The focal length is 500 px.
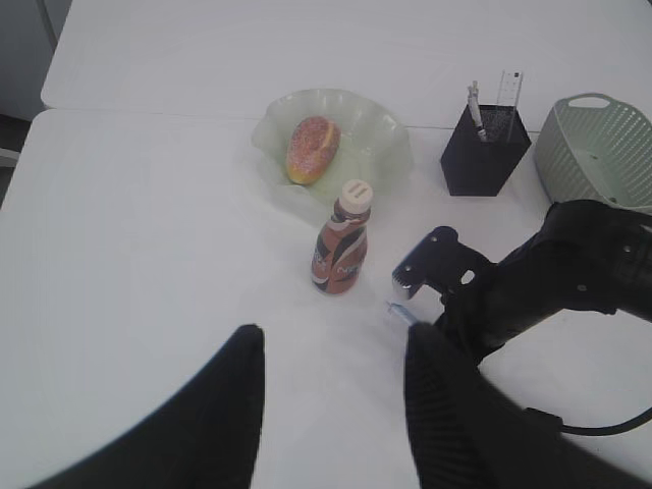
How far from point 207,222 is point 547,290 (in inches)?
16.27

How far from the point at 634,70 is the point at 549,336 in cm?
63.9

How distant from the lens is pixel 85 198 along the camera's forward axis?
2.073 feet

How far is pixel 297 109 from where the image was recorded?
0.716 meters

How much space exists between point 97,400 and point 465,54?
2.624 ft

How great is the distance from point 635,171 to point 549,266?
50.0 centimetres

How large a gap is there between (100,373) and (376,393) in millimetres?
286

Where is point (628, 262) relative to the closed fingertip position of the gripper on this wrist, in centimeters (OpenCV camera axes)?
(19.7, -0.9, 21.4)

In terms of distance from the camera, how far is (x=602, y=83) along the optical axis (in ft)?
3.023

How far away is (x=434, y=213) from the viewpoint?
2.275ft

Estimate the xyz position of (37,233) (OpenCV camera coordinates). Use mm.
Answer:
(-341, 7, 595)

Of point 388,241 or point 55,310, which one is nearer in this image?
point 55,310

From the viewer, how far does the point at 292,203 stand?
666mm

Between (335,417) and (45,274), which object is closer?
(335,417)

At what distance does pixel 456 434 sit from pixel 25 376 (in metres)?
0.542

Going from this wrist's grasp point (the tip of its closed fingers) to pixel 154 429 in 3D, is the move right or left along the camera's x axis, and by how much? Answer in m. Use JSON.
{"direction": "left", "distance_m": 0.028}

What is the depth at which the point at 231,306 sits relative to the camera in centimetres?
57.4

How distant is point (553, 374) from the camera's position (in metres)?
0.578

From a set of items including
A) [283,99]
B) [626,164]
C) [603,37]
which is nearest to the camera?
[283,99]

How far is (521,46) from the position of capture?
0.956 metres

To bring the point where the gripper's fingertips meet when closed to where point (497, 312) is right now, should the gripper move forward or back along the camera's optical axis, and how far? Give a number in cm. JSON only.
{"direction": "forward", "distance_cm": 29.6}

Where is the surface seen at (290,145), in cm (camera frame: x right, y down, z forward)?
(-4.8, -11.1, 67.2)

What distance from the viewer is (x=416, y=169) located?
73.7 centimetres

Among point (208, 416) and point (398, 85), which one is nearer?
point (208, 416)

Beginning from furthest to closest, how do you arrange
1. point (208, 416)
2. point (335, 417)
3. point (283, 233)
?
1. point (283, 233)
2. point (335, 417)
3. point (208, 416)

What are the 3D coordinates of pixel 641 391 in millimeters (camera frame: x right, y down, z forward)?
(361, 188, 580)

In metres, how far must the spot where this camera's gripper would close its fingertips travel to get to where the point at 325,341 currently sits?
0.454
